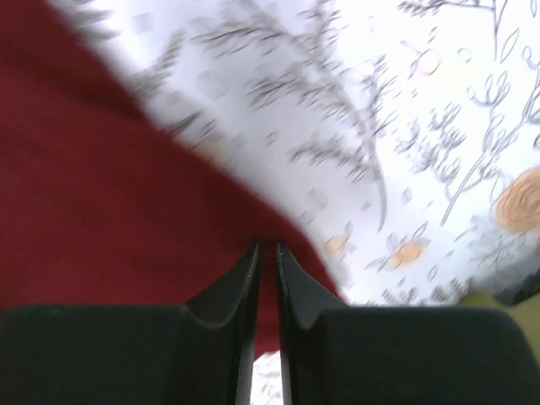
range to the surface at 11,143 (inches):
5
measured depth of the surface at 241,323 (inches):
3
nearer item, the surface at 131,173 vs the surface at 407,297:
surface at 131,173
